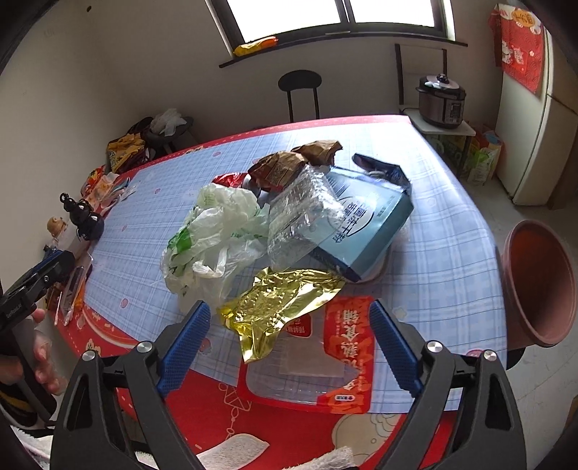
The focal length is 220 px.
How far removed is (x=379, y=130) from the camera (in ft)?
1.541

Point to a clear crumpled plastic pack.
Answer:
(300, 217)

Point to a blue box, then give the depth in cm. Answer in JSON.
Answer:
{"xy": [365, 224], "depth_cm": 24.2}

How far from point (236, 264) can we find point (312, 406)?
0.676 ft

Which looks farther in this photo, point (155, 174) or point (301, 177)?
point (155, 174)

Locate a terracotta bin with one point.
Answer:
(538,281)

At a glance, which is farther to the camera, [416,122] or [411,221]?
[416,122]

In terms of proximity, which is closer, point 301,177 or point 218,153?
point 301,177

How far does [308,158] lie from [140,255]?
1.461 feet

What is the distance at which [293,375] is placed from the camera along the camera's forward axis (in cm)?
23.8

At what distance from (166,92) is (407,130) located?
1.495 meters

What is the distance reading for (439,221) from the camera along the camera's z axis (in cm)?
28.2

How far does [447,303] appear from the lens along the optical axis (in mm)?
217

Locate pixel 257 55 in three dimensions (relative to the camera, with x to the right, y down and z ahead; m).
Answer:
(-0.179, -1.078, 0.953)

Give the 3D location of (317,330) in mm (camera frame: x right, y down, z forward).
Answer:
(32, 94, 220)

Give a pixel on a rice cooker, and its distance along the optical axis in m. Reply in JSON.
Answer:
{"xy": [440, 97], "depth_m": 0.734}

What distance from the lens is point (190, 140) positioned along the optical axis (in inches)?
52.88

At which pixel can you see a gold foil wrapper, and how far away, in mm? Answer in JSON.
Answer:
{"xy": [277, 304], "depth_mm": 238}

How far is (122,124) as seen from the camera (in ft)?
3.533

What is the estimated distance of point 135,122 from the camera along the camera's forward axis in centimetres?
118.6

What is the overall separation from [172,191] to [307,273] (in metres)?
0.513

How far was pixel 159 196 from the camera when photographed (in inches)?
23.24
